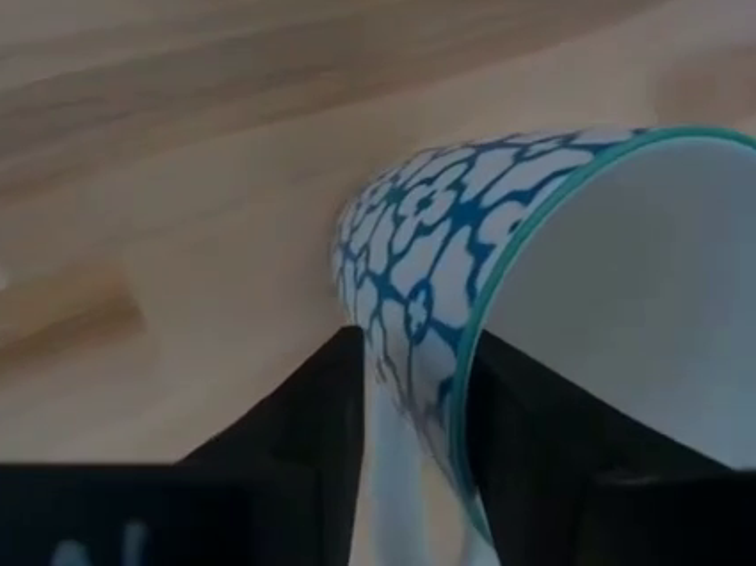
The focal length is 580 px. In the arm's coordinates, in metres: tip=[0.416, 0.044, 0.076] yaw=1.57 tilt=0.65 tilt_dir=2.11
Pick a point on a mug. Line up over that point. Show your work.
Mug: at (623, 246)
Going straight down, the gripper lands at: (396, 349)
Gap right in the image ≈ 0.059 m
Gap up in the image ≈ 0.020 m
Image right, in the arm's axes = (cos(yaw), sin(yaw)) = (cos(1.57), sin(1.57)) = (0.001, 1.000)
Image up, in the arm's axes = (-sin(yaw), cos(yaw)) = (-1.000, 0.001)
Move = gap right × image right + gap up × image up = 0.059 × (0.001, 1.000) + 0.020 × (-1.000, 0.001) = (-0.020, 0.059) m
Target = tip + move = (0.416, 0.044) + (-0.020, 0.059) = (0.396, 0.103) m
Length of the move = √((-0.020)² + 0.059²) = 0.062 m
Lined up to begin with (within 0.02 m)? 0.062 ≥ 0.02, so no
